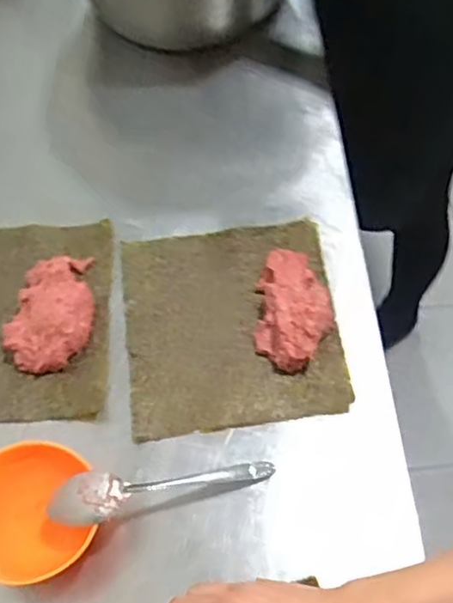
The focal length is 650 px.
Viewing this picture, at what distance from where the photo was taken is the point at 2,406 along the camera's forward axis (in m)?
0.559

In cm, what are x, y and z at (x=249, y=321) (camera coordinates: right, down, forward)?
(2.2, 2.2, 59.0)

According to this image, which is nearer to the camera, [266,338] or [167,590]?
[167,590]

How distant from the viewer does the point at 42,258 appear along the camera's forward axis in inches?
25.13

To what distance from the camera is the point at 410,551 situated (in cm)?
45.4

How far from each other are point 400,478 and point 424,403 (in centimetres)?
94.9

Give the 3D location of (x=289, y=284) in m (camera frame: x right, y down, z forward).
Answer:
(0.056, -0.010, 0.582)

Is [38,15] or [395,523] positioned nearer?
[395,523]

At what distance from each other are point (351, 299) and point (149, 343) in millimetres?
186

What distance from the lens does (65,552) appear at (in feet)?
1.523

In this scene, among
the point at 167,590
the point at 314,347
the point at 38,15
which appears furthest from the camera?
the point at 38,15

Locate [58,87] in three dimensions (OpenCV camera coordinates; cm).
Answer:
(-18.1, -22.2, 77.9)

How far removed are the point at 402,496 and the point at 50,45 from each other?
29.26 inches

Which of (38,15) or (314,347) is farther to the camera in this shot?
(38,15)

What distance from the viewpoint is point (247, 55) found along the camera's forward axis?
79.4cm

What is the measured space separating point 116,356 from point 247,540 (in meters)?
0.200

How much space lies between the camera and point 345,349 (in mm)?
562

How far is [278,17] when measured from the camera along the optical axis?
0.832 metres

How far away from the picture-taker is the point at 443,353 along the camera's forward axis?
148.4 centimetres

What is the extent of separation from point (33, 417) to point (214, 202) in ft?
1.008

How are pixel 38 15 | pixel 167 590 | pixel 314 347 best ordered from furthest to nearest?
pixel 38 15 → pixel 314 347 → pixel 167 590

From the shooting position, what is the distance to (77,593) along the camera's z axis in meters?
0.463

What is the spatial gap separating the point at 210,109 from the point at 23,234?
251mm
